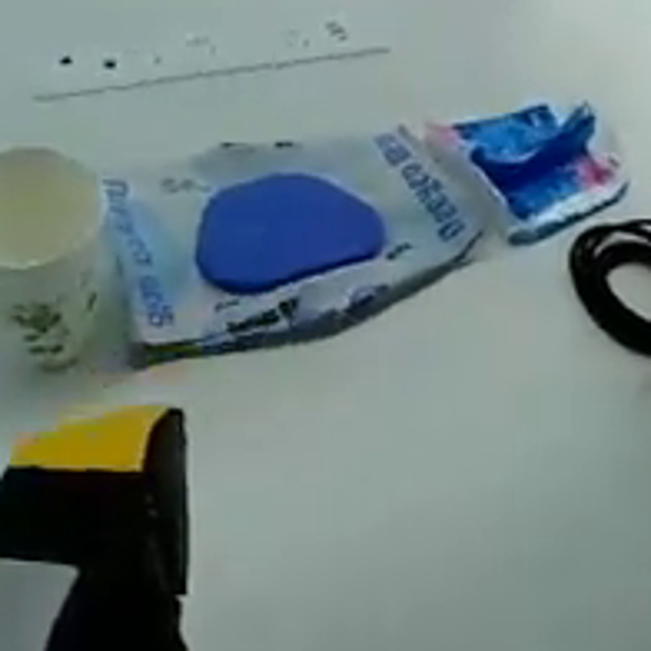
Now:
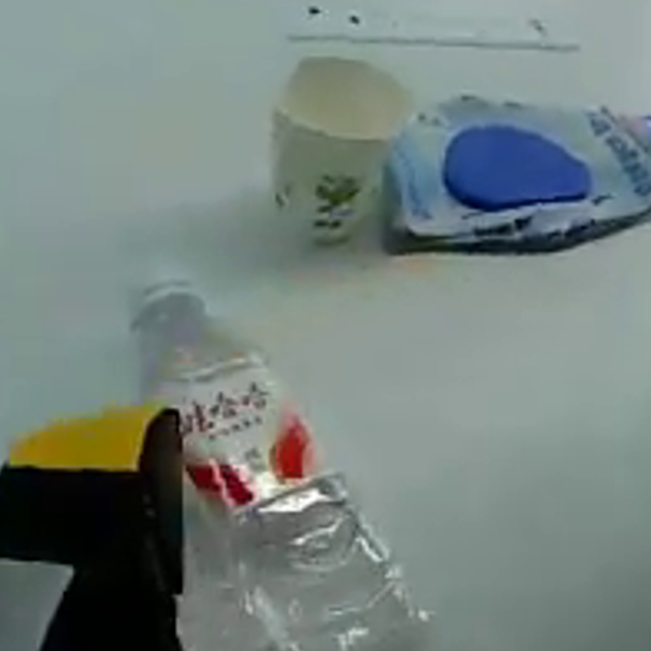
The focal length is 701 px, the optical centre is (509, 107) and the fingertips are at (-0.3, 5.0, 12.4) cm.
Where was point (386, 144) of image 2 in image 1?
[80, 254]
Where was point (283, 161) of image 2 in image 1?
out of view
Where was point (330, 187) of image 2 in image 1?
[27, 316]
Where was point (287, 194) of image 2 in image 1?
out of view
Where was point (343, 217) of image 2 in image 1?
[62, 340]
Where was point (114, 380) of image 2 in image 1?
out of view
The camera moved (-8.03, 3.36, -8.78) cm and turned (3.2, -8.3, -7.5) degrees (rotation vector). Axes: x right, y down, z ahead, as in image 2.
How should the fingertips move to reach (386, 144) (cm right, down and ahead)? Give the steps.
In image 1: (80, 254)
Lens distortion: too large to triangulate
Estimated depth ~ 32.7 cm
Right of the camera = (x - centre x) * depth / focal length = (386 - 509) * 32.7 / 701 = -5.7 cm
Down from the camera = (y - centre y) * depth / focal length = (144 - 107) * 32.7 / 701 = 1.7 cm
Offset = (right, down, depth) - fingertips = (-5.7, 1.7, 32.7) - (-0.3, 5.0, 12.4) = (-5.4, -3.3, 20.3) cm
Between the fingers? no
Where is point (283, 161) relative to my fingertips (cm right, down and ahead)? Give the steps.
In image 1: out of view, so can't triangulate
Estimated depth ~ 32.7 cm
Right of the camera ~ -11.0 cm
Down from the camera ~ 2.6 cm
Offset = (right, down, depth) - fingertips = (-11.0, 2.6, 32.7) - (-0.3, 5.0, 12.4) = (-10.7, -2.4, 20.3) cm
Between the fingers? no
